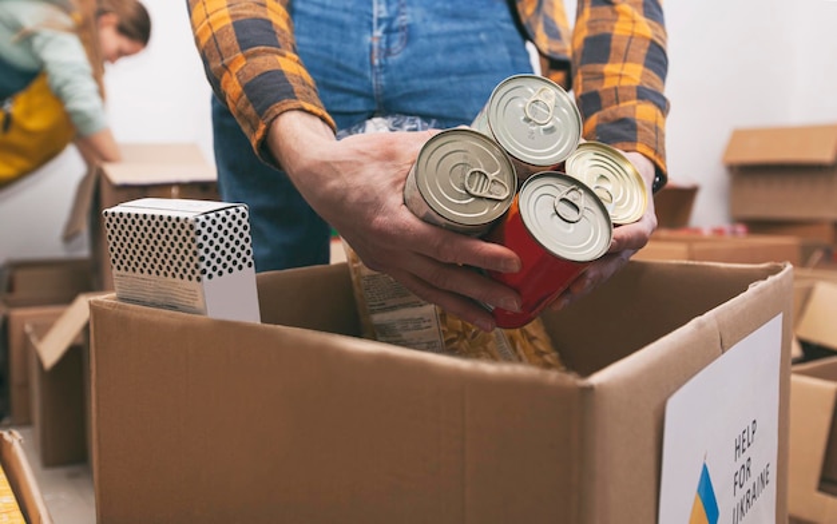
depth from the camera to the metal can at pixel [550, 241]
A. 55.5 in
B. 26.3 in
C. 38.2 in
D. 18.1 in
C
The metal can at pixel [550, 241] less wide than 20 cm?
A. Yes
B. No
A
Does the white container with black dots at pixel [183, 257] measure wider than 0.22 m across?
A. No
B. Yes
A
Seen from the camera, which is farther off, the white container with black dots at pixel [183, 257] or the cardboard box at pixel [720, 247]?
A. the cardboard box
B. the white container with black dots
A
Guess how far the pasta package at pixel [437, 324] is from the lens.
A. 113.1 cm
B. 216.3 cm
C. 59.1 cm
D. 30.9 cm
A
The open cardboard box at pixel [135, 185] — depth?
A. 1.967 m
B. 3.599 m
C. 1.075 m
A
